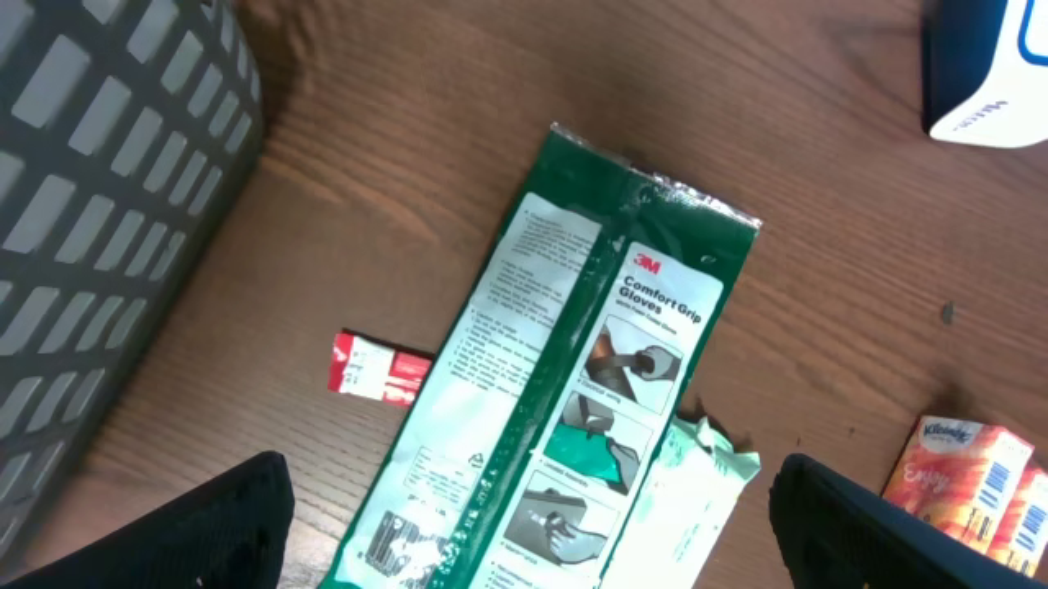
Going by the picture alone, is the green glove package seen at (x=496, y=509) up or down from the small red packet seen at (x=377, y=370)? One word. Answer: down
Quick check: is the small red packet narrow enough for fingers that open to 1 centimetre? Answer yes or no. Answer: no
